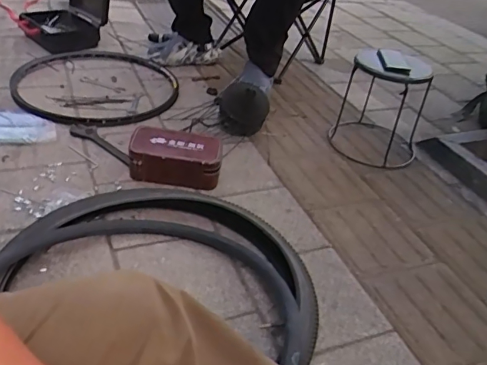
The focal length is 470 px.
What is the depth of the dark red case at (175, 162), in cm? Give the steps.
Edge pixels: (128, 150), (221, 163)
True size ≈ 25.2 cm
Apparent size = √((221 − 128)² + (163 − 150)²) = 94 px
Distance from the camera = focal length × true size ÷ apparent size = 470 × 25.2 ÷ 94 = 126.0 cm
